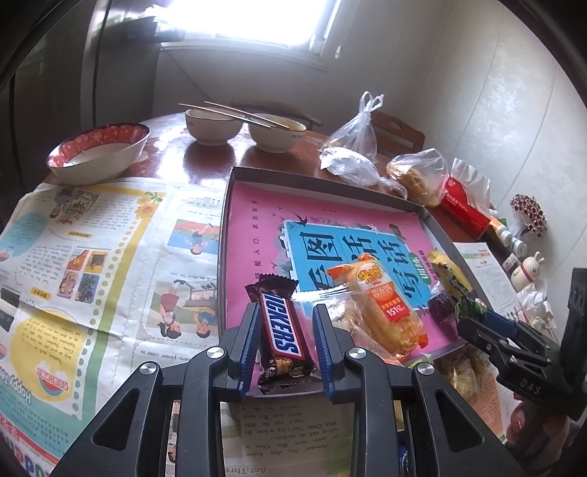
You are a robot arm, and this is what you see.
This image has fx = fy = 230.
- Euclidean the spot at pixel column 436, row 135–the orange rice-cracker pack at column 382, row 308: 51.6 inches
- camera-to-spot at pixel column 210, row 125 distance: 12.6 inches
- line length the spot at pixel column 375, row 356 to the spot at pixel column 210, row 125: 15.2 inches
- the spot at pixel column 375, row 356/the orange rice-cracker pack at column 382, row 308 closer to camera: the spot at pixel column 375, row 356
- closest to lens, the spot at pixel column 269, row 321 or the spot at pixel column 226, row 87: the spot at pixel column 269, row 321
